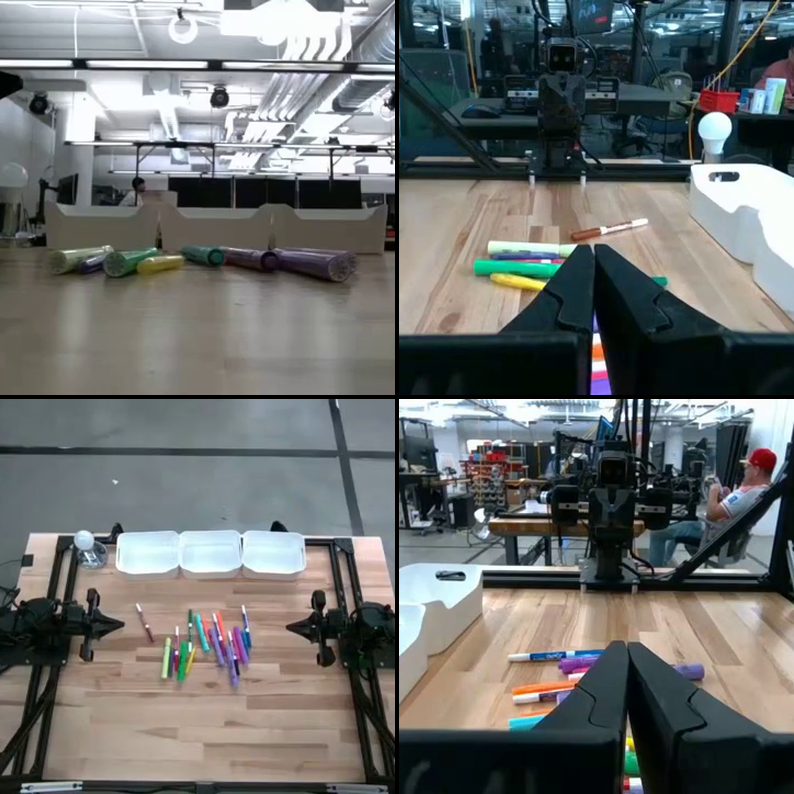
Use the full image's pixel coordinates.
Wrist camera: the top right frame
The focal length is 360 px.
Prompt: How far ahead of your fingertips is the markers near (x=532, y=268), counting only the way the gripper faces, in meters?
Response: ~0.263 m

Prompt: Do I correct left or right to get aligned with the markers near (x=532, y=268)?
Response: left

